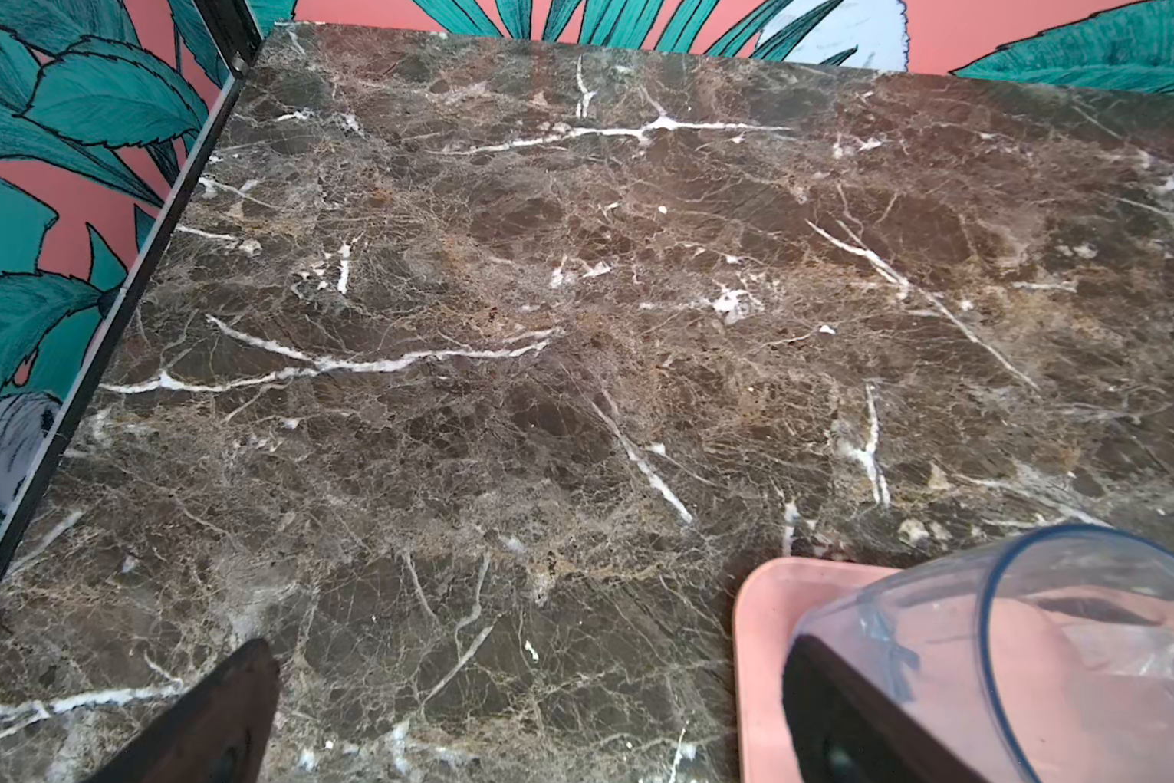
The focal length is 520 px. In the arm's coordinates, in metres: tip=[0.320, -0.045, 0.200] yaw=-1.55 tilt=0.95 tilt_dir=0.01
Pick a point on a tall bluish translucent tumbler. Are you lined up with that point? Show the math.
Tall bluish translucent tumbler: at (1100, 754)
Spot straight below the gripper: (513, 665)
Gap right in the image ≈ 0.190 m
Gap up in the image ≈ -0.025 m
Image right, in the arm's axes = (cos(yaw), sin(yaw)) = (cos(-1.55), sin(-1.55)) = (0.021, -1.000)
Image up, in the arm's axes = (-sin(yaw), cos(yaw)) = (1.000, 0.021)
Move = gap right · image right + gap up · image up = 0.190 · (0.021, -1.000) + (-0.025) · (1.000, 0.021) = (-0.021, -0.191) m
New position = tip + move = (0.320, -0.045) + (-0.021, -0.191) = (0.299, -0.236) m
Distance to move = √((-0.021)² + (-0.191)²) = 0.192 m
Lined up (within 0.02 m)? 0.192 ≥ 0.02, so no
